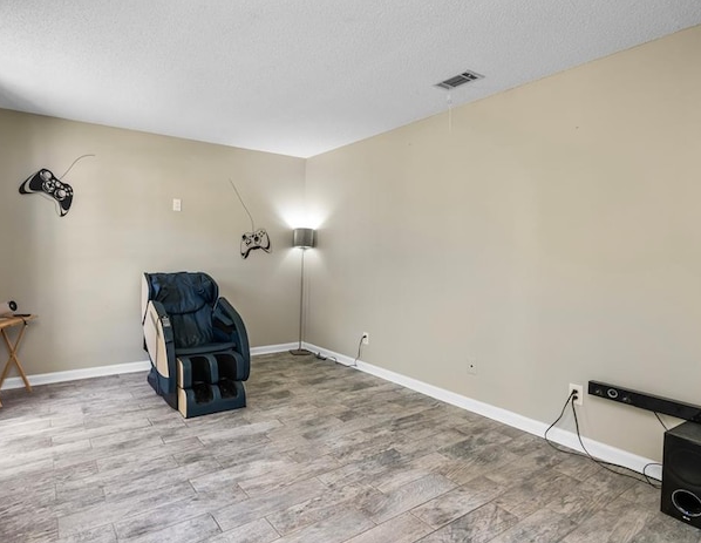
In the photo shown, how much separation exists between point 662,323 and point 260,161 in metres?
4.22

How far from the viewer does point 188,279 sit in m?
4.07

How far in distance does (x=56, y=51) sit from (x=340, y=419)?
3.03 metres

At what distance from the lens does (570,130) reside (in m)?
2.72

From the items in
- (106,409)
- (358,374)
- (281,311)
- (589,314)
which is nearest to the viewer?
(589,314)

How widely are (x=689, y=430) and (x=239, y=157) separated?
4.60m

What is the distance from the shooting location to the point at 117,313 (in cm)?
420

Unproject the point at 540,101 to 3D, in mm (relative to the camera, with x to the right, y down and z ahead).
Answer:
(1302, -1161, 2881)

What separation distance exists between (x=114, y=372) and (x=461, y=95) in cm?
407

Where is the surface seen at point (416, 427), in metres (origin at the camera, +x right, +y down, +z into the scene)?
(0.48, 1.12, 3.01)

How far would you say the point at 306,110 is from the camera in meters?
3.56

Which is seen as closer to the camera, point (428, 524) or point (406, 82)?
point (428, 524)

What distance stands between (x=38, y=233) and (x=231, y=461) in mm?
2908

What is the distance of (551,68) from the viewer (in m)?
2.72

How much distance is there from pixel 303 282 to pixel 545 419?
335 cm

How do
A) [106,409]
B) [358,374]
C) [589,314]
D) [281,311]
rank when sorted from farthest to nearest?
1. [281,311]
2. [358,374]
3. [106,409]
4. [589,314]

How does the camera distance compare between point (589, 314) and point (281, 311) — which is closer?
point (589, 314)

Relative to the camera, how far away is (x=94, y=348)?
411cm

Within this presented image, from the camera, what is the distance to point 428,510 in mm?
2006

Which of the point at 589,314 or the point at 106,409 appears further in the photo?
the point at 106,409

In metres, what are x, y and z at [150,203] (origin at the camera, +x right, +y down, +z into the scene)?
(-2.05, -0.70, 4.36)

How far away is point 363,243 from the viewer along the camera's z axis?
4.47 meters

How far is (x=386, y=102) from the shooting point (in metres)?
3.36
